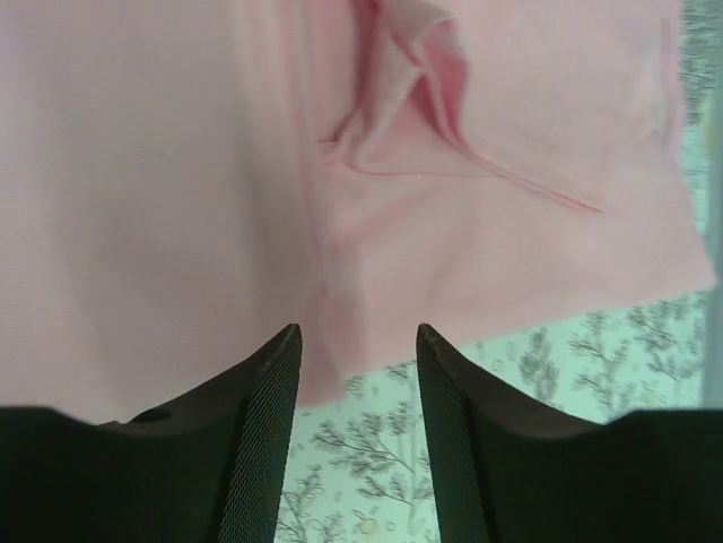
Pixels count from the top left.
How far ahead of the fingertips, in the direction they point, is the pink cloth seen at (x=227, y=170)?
66 mm.

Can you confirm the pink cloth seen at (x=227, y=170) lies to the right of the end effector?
No.

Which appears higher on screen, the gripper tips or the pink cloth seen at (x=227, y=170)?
The pink cloth seen at (x=227, y=170).

